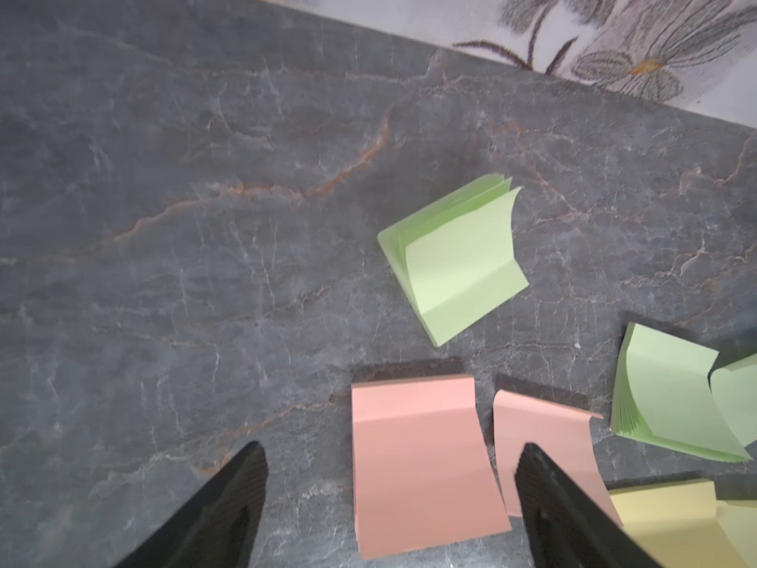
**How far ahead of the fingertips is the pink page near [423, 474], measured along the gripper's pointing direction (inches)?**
The pink page near [423, 474] is 1.7in ahead.

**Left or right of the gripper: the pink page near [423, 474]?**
Looks like right.

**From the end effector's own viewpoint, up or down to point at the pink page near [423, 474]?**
Looks like down.

